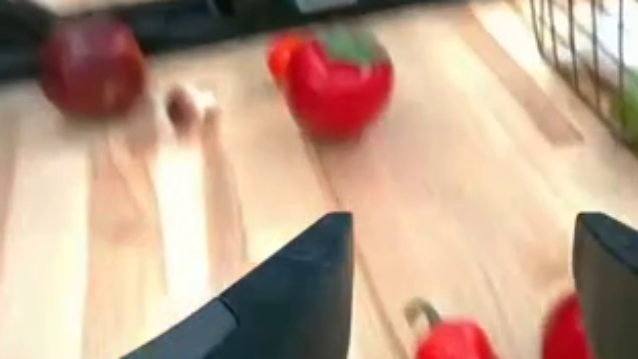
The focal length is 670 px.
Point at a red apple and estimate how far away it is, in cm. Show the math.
Location: (89, 56)
Endpoints: (92, 19), (92, 117)
Apparent span = 117 - 19 = 98 px
Actual span ≈ 6.5 cm
Distance from the camera = focal length * actual span / apparent span = 670 * 6.5 / 98 = 44.4 cm
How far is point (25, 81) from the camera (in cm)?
49.2
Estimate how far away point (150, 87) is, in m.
0.49
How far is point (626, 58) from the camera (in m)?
0.45
